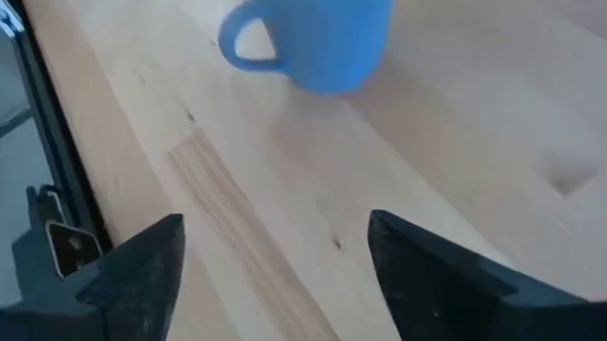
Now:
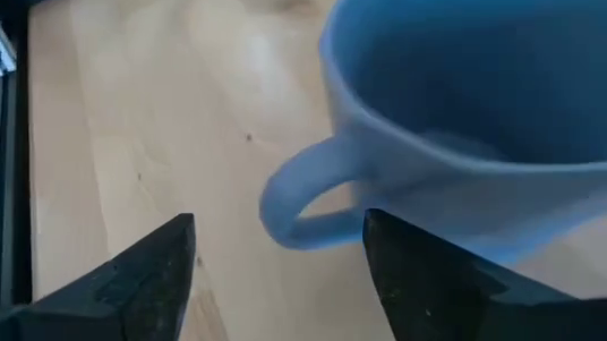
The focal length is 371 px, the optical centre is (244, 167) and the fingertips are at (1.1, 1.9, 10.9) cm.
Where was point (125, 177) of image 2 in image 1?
[132, 82]
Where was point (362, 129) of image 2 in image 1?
out of view
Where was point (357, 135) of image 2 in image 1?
out of view
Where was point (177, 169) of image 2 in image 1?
[168, 71]
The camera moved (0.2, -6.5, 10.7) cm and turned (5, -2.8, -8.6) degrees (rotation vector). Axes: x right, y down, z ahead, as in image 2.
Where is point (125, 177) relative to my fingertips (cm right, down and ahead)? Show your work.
Same point in image 1: (132, 82)
Lens distortion: small
With the camera's turn undone = (132, 82) rotated by (-5, 2.8, 8.6) degrees = (164, 102)
Disparity in y = 102 - 177 = -75 px
Pixels from centre = 102 - 167 = -65 px
Depth = (focal length * move down - pixels from centre * move ahead) / disparity = (371 * (-6.5) - (-65) * 10.7) / (-75) = (-2411.5 - (-695.5)) / (-75) = -1716 / (-75) = 22.9 cm
Right of the camera = (x - centre x) * depth / focal length = (125 - 244) * 22.9 / 371 = -7.3 cm
Down from the camera = (y - centre y) * depth / focal length = (177 - 167) * 22.9 / 371 = 0.6 cm
Offset = (right, down, depth) - fingertips = (-7.3, 0.6, 22.9) - (1.1, 1.9, 10.9) = (-8.4, -1.3, 12.0) cm
If I closed now, would that point be between the fingertips? no
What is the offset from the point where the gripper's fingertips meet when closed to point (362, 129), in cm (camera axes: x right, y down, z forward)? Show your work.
Same point in image 1: out of view, so can't triangulate
Estimated depth ~ 9.1 cm
Right of the camera = (x - centre x) * depth / focal length = (362 - 244) * 9.1 / 371 = 2.9 cm
Down from the camera = (y - centre y) * depth / focal length = (129 - 167) * 9.1 / 371 = -0.9 cm
Offset = (right, down, depth) - fingertips = (2.9, -0.9, 9.1) - (1.1, 1.9, 10.9) = (1.8, -2.8, -1.8) cm
If I closed now, would that point be between the fingertips? no
